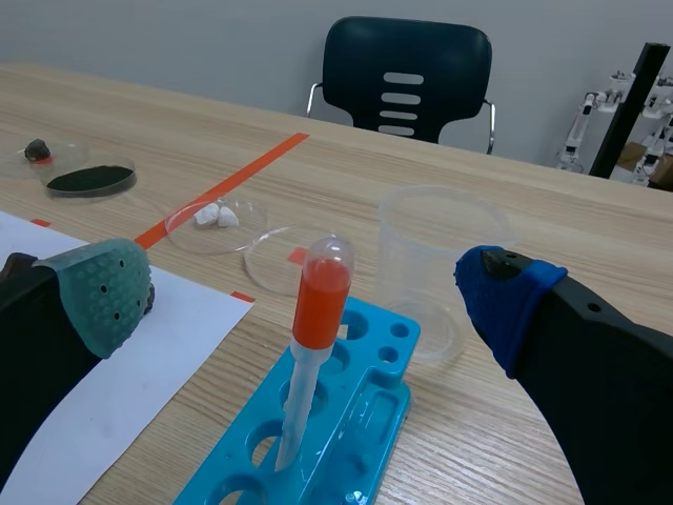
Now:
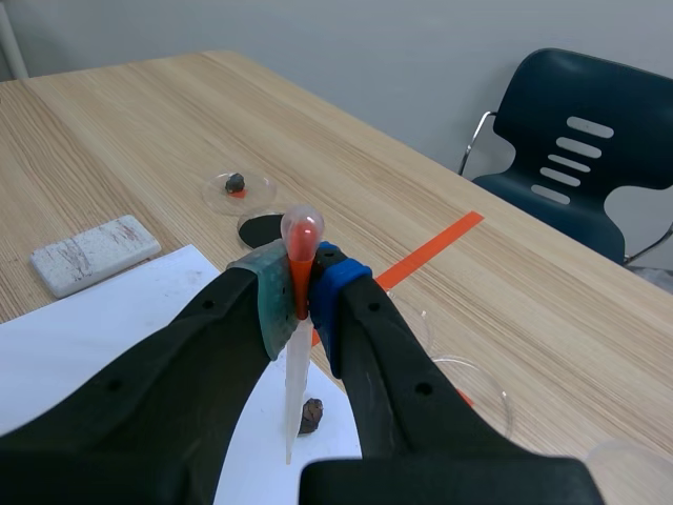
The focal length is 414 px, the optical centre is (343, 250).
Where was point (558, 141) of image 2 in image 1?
[383, 97]
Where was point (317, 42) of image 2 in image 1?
[130, 53]
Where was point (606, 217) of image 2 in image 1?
hidden
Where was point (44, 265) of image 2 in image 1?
out of view
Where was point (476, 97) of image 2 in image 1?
[302, 76]
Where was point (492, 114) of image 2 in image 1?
[319, 85]
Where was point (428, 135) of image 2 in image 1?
hidden
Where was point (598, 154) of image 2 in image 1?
[418, 100]
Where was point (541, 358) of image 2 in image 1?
[374, 211]
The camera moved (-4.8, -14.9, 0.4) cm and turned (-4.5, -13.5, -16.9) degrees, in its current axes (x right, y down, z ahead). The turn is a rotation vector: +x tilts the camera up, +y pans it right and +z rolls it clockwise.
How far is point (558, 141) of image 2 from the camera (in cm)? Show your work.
In image 1: (383, 97)
Lens distortion: small
With the camera's turn undone = (383, 97) rotated by (4.5, 13.5, 16.9) degrees = (541, 83)
Shift in y = 83 - 141 = -58 px
Pixels from centre = 83 - 250 = -167 px
Depth = (focal length * move down - pixels from centre * move ahead) / shift = (414 * (-14.9) - (-167) * 0.4) / (-58) = (-6168.6 - (-66.8)) / (-58) = -6101.8 / (-58) = 105.2 cm
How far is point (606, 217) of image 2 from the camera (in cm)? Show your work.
In image 1: hidden, so can't triangulate
Estimated depth ~ 112.7 cm
